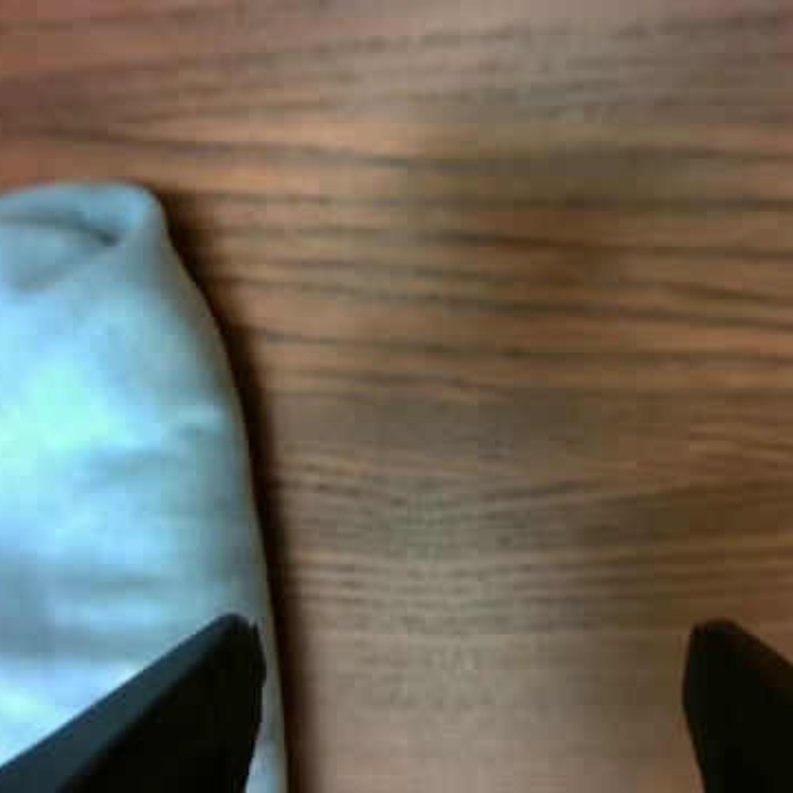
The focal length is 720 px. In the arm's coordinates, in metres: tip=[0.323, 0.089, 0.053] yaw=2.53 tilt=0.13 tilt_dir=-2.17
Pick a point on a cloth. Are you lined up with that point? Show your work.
Cloth: pixel (16, 525)
Spot straight below the gripper: (473, 470)
Error right in the image ≈ -0.093 m
Error up in the image ≈ -0.008 m
Image right, in the arm's axes = (cos(yaw), sin(yaw)) = (cos(2.53), sin(2.53)) = (-0.819, 0.574)
Image up, in the arm's axes = (-sin(yaw), cos(yaw)) = (-0.574, -0.819)
Move = error right * image right + error up * image up = -0.093 * (-0.819, 0.574) + (-0.008) * (-0.574, -0.819) = (0.081, -0.047) m
Target = tip + move = (0.323, 0.089) + (0.081, -0.047) = (0.404, 0.042) m
Distance to move = sqrt(0.081^2 + (-0.047)^2) = 0.094 m
Lined up (within 0.02 m)? 0.094 >= 0.02, so no
